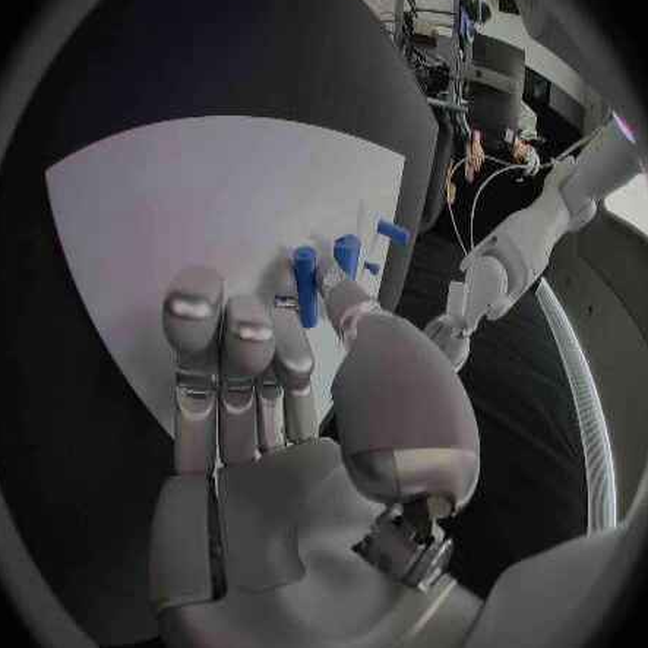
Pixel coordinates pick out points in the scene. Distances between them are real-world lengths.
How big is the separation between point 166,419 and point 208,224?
98 millimetres

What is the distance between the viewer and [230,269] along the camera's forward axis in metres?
0.10

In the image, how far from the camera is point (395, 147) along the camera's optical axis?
0.777 ft

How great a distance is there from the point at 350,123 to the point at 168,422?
237 millimetres

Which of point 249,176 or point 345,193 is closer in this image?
point 249,176

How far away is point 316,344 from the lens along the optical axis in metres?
0.22

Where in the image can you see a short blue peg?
(304, 285)

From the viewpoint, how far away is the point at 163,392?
0.09 metres

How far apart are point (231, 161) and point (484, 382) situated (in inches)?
56.24

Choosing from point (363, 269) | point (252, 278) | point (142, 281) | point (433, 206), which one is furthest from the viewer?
point (433, 206)

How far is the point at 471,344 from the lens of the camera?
1179 mm

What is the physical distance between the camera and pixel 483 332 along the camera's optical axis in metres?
1.27

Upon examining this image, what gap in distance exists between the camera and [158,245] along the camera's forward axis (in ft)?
0.22

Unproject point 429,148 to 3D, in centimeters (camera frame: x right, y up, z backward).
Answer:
(29.0, 38.3, -41.4)

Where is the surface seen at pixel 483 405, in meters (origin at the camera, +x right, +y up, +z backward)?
(0.916, -0.370, -0.878)

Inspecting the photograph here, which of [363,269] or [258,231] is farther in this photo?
[363,269]

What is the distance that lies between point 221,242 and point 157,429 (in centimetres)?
10.5

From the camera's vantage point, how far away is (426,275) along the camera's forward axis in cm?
172.1
